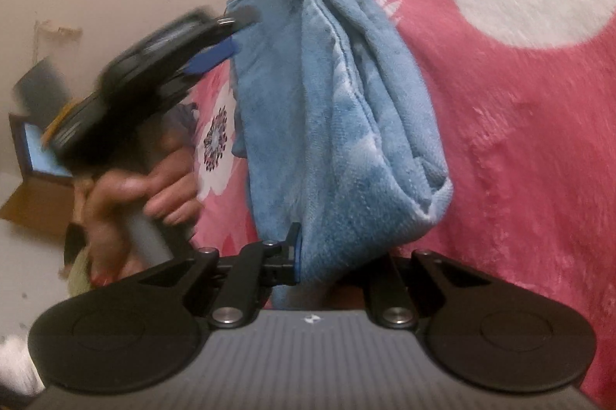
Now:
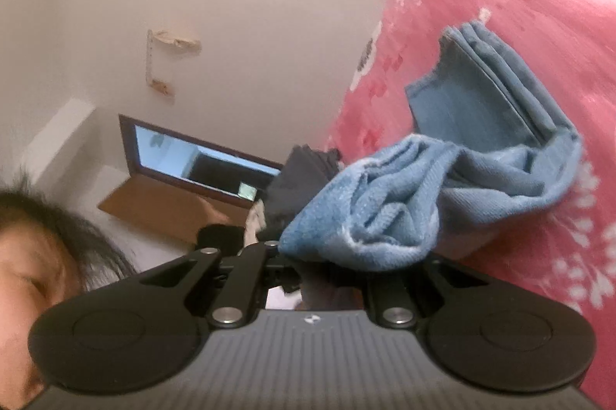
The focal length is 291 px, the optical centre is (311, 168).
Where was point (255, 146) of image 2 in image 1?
hidden
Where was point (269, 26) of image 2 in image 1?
[145, 6]
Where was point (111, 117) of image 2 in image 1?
[2, 118]
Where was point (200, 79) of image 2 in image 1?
[81, 66]
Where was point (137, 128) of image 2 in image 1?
[26, 126]
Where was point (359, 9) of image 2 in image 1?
out of view
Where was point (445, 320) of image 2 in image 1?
on the gripper
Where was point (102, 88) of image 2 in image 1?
out of view
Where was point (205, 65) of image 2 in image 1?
[85, 51]
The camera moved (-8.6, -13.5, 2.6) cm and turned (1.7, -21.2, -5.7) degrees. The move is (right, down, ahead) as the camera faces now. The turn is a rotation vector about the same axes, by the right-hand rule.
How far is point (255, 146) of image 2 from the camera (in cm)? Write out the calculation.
Same point in image 1: hidden, so can't triangulate
Depth by eye: about 219.1 cm
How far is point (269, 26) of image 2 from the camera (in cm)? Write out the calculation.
Same point in image 1: (145, 6)
Lens distortion: too large to triangulate
Depth by eye: about 154.2 cm
